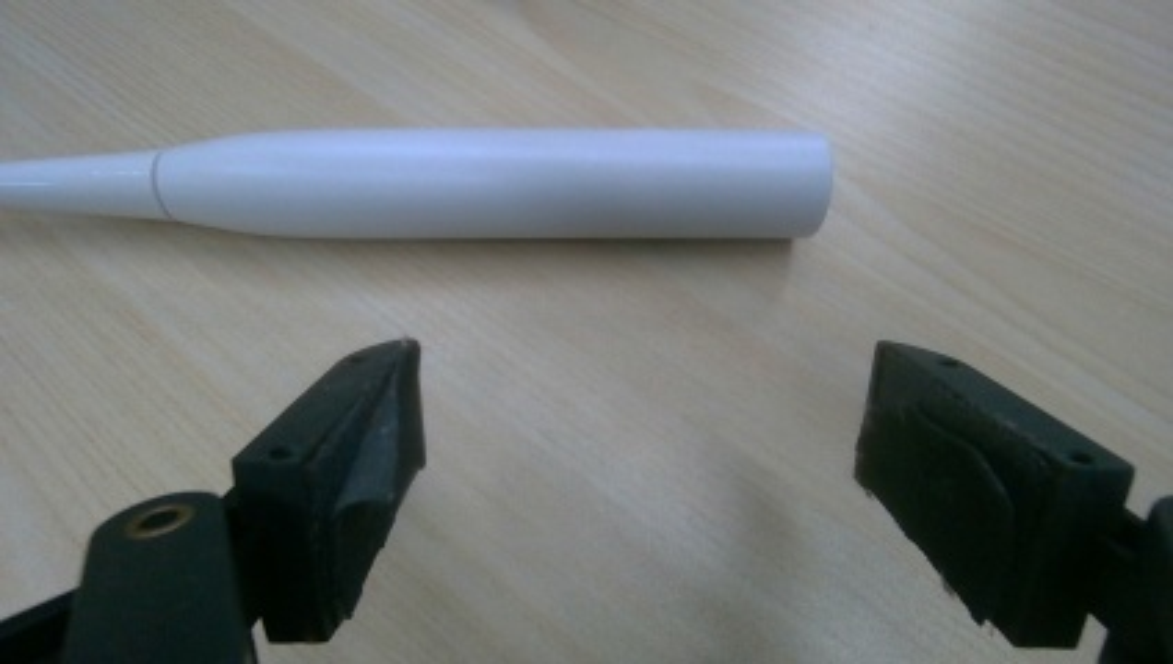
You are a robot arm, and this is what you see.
How wide do my fingers need to spread to hold the thick white handle, in millimetres? No need to be exact. Say it as you would aloud. Twenty-four millimetres.
Estimate the physical length of the thick white handle from the picture. I need it in millimetres. No need to be exact. Say it as you would aloud. One hundred fifty-one millimetres.
What's the distance from my viewpoint to the thick white handle, in millimetres? No need to be exact. Say it as you would aloud. One hundred thirty-three millimetres.
